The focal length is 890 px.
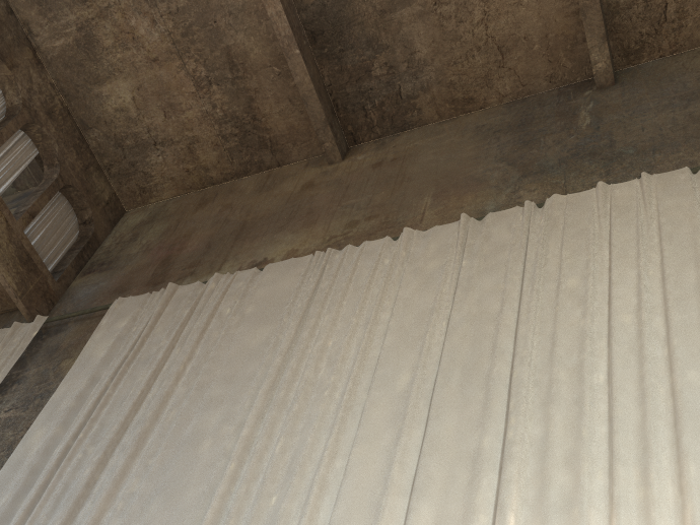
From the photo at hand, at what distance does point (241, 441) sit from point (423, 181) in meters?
4.27

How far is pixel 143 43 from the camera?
451 inches

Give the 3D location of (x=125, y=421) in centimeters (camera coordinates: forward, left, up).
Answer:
(763, 197, -138)

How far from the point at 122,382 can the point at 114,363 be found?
41 cm

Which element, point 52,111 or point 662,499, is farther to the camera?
point 52,111

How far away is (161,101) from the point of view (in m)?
11.8

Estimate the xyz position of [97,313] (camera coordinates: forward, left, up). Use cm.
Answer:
(1026, 292, -57)

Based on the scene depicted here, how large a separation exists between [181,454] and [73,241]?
602 cm

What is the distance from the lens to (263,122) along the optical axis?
1170 cm

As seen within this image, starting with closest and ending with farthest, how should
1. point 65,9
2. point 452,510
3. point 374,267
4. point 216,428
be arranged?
point 452,510
point 216,428
point 374,267
point 65,9

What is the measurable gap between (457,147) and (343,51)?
1837 mm

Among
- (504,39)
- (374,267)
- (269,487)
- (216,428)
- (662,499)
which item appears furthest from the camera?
(504,39)

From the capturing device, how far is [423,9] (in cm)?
1058

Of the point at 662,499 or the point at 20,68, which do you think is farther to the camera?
the point at 20,68

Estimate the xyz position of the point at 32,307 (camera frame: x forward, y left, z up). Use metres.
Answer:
(10.56, 3.79, -0.52)

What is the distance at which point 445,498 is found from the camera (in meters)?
5.48

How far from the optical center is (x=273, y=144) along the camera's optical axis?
1184 centimetres

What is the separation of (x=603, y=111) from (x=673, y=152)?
1.43 metres

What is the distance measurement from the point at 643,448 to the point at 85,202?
8.80 m

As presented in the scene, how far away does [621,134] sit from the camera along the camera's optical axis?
9.18 meters

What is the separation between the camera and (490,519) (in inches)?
206

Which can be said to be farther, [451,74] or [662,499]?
[451,74]

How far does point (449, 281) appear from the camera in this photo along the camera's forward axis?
7.72 m
